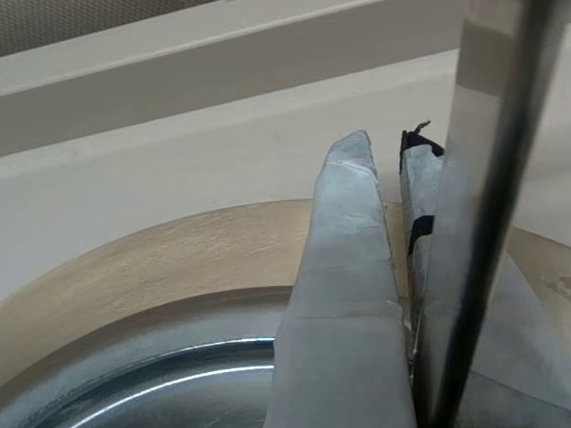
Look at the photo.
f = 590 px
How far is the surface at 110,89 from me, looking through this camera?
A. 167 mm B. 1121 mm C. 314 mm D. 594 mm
A

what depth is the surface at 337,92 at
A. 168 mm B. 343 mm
A

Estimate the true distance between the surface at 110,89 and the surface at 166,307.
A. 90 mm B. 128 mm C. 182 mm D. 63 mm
D

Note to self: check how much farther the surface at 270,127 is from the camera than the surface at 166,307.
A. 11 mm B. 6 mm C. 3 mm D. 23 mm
D

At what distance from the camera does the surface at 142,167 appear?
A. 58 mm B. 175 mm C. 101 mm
B

